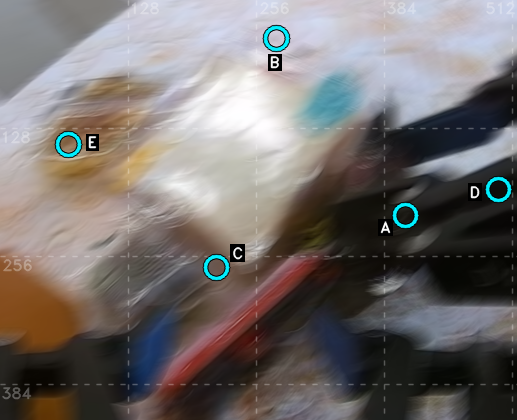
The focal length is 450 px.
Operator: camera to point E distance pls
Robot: The distance between the lens and point E is 28.6 centimetres.
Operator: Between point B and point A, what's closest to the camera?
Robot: Of point B and point A, the camera is closer to point A.
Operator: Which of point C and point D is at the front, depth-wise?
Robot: In this photo, of point C and point D, the one closer to the camera is point D.
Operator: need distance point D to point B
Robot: From point D to point B it is 26.5 centimetres.
